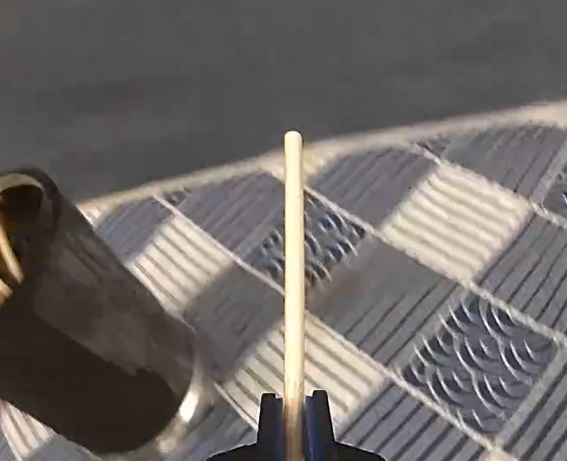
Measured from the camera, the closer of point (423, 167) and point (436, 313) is point (436, 313).
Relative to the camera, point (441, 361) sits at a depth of 291 mm.
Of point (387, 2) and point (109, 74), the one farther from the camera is point (109, 74).
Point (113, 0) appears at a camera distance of 322 mm.
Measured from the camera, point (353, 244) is 363 mm away.
